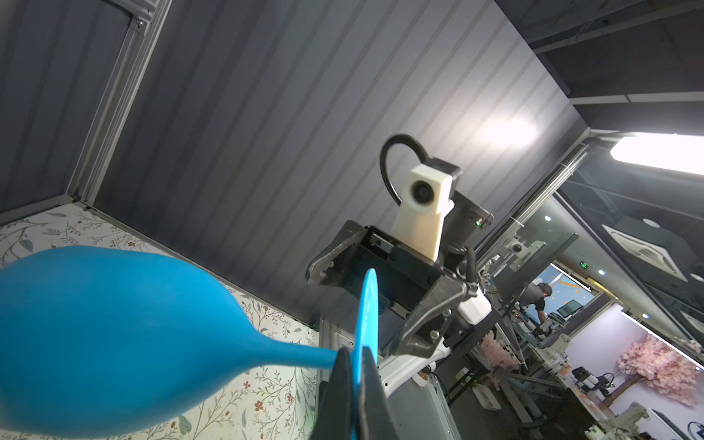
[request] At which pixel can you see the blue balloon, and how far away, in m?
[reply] 114,334, 0.090 meters
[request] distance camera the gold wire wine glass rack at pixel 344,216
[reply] I can't tell, because I don't see any gold wire wine glass rack.
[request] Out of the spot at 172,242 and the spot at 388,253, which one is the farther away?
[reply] The spot at 172,242.
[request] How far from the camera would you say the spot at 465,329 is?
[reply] ~0.495 meters.
